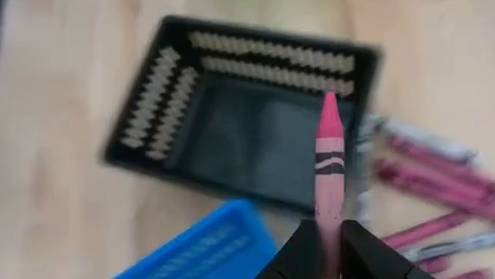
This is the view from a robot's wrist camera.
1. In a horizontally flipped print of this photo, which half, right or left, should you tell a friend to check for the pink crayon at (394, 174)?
left
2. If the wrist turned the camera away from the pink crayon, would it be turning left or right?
left
